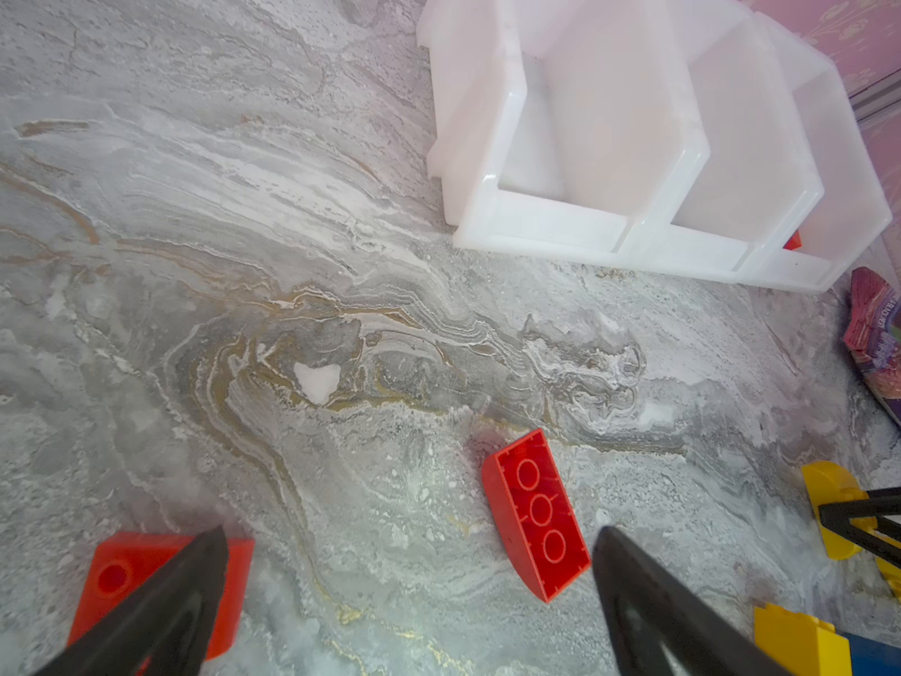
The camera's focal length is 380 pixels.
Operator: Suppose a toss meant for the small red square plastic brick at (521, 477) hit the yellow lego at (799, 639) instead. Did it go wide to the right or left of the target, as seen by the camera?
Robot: right
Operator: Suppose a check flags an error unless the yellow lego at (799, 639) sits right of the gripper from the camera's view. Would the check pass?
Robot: yes
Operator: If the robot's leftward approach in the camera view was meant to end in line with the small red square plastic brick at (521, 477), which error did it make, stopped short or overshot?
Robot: overshot
